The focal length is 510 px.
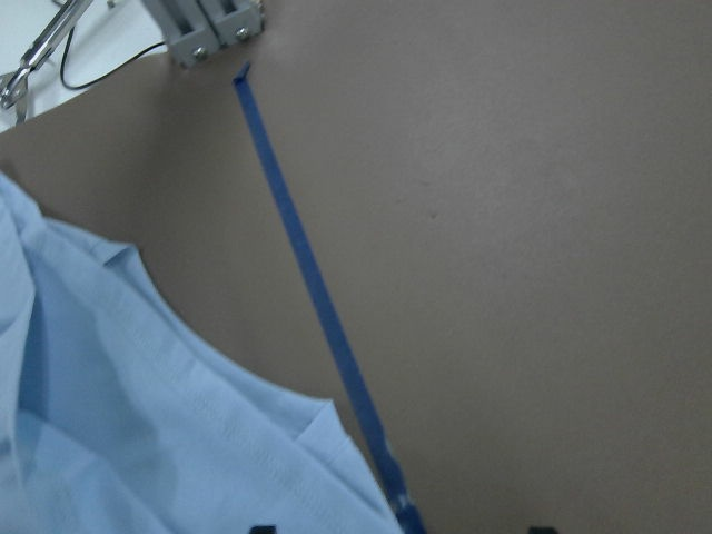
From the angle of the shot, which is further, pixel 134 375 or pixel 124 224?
pixel 124 224

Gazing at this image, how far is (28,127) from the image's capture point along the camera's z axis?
37.9 centimetres

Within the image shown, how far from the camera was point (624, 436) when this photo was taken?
214mm

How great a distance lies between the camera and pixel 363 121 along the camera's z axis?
1.031ft

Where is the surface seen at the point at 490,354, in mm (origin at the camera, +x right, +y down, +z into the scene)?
(62, 42, 241)

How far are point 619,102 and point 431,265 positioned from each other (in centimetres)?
13.9

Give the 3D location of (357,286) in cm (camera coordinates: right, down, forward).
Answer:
(0.0, 1.1, 27.0)

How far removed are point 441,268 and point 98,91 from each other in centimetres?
29.0

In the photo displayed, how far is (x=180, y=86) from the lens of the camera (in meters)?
0.361

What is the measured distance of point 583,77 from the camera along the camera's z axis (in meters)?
0.294

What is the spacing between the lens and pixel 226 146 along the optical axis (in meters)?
0.329

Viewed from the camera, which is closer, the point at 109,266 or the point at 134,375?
the point at 134,375

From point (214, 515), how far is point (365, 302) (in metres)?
0.122

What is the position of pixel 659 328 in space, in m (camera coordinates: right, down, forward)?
(0.134, 0.028, 0.228)

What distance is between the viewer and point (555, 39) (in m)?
0.309

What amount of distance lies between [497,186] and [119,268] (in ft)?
0.735

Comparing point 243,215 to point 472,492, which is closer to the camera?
point 472,492

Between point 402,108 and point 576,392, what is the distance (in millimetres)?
187

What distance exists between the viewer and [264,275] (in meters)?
0.285

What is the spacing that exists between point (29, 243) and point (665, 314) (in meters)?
0.365

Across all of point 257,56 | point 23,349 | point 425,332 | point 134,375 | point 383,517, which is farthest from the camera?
point 257,56

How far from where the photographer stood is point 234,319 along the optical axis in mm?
278

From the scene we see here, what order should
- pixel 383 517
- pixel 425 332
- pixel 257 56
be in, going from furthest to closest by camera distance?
1. pixel 257 56
2. pixel 425 332
3. pixel 383 517
